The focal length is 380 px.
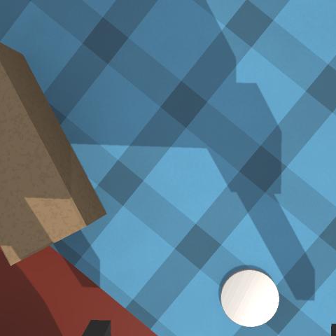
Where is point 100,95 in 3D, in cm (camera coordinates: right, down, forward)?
(-2.5, -2.7, 14.4)

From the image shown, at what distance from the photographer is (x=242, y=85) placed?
13.9 cm

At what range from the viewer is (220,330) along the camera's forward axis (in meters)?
0.143

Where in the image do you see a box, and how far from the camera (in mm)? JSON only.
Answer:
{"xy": [8, 147], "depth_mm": 121}

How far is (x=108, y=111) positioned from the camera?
0.144 meters

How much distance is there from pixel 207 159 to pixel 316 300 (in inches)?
2.57

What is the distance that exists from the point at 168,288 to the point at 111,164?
0.051m

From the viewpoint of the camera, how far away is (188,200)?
0.466 ft

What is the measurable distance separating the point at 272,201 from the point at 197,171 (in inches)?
1.16

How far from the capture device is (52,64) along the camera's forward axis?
0.145 meters

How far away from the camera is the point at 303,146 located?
0.137 m

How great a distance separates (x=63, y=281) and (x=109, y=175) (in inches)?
1.75

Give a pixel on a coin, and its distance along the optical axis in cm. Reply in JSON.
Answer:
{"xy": [249, 297], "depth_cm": 13.9}

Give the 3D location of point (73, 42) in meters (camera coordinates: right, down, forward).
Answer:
(-0.035, -0.047, 0.144)

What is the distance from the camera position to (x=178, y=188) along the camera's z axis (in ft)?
0.467

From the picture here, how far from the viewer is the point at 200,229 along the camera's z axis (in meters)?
0.142
